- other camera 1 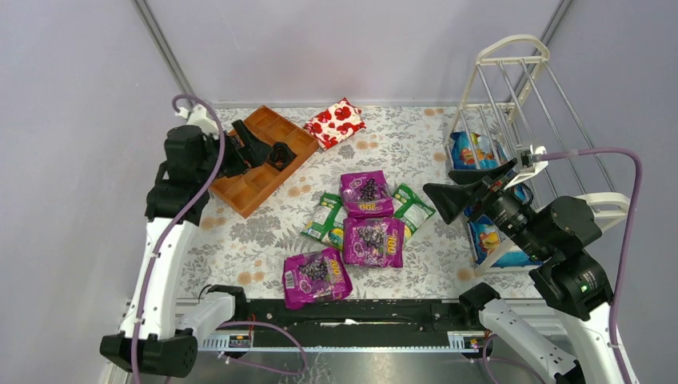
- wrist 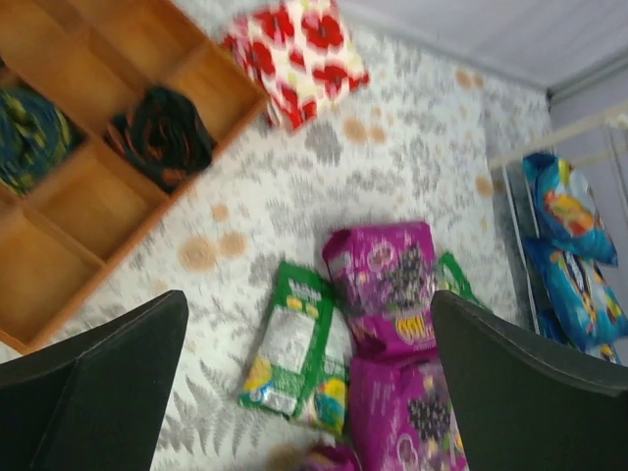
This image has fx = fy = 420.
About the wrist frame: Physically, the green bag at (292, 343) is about 6.0 inches in length.
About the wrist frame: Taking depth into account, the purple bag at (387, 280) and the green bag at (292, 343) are 5.3 inches apart.
